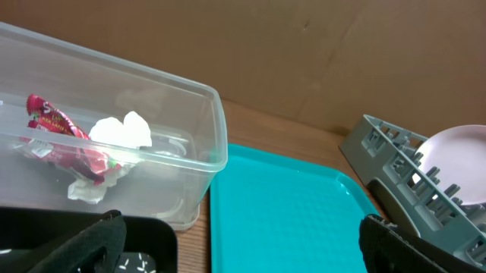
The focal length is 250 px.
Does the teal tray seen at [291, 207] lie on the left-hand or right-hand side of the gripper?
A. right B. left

A

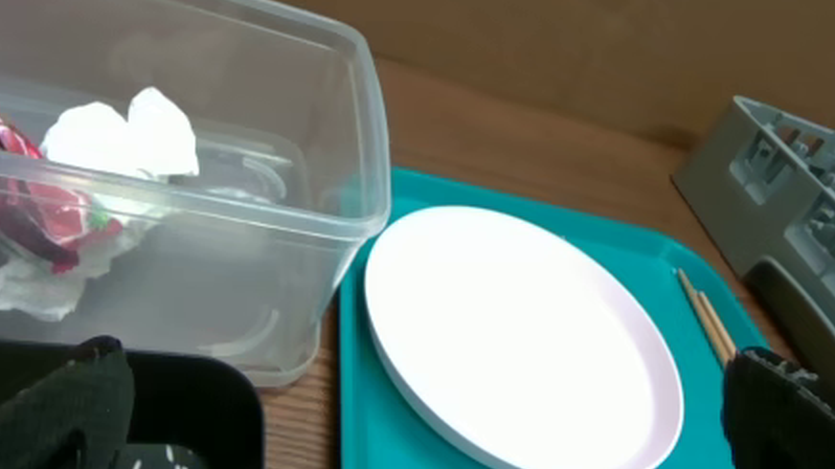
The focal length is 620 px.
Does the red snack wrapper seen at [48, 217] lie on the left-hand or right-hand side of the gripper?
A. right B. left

B

